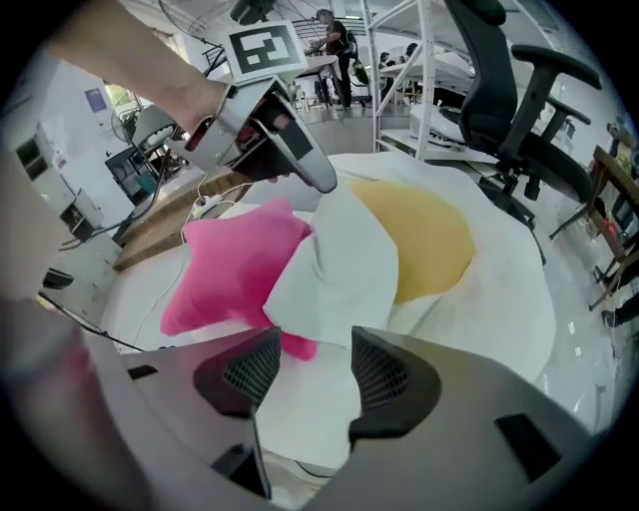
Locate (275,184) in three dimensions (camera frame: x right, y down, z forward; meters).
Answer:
(-0.159, -0.247, 0.521)

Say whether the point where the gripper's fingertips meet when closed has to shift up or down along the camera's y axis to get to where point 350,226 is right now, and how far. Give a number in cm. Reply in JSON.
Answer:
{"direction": "up", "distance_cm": 8.7}

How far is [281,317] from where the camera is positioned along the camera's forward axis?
0.150 meters

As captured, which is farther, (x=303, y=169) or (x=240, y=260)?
(x=240, y=260)

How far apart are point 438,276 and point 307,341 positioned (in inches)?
10.21

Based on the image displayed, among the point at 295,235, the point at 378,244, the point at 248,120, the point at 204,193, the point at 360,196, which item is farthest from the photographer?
the point at 204,193

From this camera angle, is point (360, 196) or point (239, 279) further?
point (360, 196)

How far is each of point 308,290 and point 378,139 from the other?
1.391m

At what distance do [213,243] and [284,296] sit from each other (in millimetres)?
154

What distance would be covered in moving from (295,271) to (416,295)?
8.93 inches

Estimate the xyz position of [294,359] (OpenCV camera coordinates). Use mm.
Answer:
(-37, 168, 202)

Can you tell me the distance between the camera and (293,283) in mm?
164

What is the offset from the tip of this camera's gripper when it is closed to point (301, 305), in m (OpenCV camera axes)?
(-0.013, 0.010, 0.059)

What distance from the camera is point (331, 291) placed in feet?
0.620

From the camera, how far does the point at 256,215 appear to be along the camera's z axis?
0.842 ft

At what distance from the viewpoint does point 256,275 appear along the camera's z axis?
19.7 cm

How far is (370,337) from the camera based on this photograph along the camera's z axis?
75mm

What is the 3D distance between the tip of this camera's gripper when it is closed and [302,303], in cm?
6.2

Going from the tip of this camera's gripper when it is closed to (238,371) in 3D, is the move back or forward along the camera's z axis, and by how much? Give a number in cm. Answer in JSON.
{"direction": "back", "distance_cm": 5.4}

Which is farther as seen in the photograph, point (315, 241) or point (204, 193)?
point (204, 193)

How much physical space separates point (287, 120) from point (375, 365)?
203mm

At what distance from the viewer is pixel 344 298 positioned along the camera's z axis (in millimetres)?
196

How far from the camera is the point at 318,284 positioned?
182 millimetres

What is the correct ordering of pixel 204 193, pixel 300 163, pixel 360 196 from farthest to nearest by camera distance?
pixel 204 193
pixel 360 196
pixel 300 163

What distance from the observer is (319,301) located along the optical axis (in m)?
0.181

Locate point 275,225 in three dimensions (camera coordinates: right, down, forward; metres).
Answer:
(-0.073, -0.044, 0.249)

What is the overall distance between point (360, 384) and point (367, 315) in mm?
139
